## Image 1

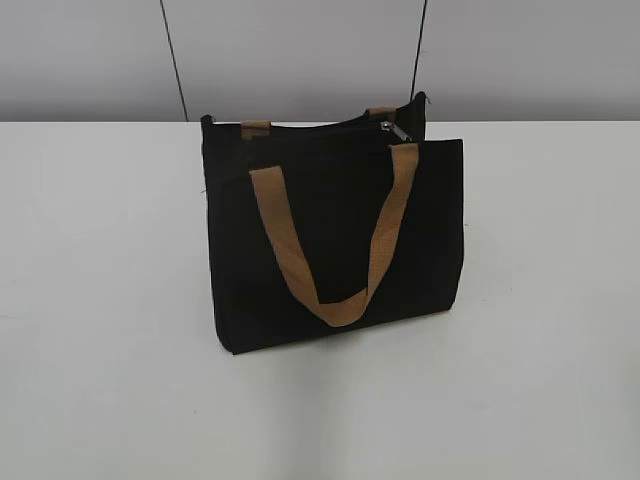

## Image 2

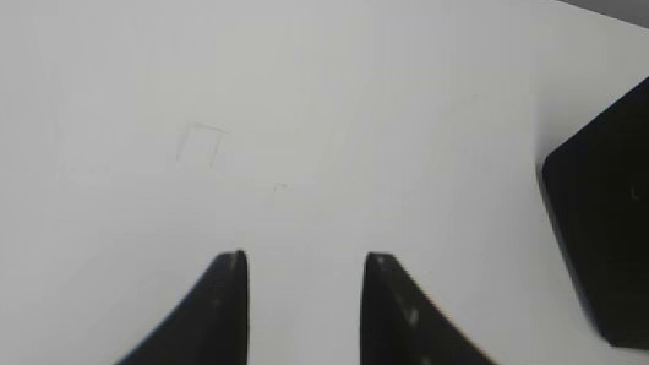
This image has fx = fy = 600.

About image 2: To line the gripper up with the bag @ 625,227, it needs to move 21.2 cm right.
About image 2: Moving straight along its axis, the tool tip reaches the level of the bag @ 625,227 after 25.4 cm.
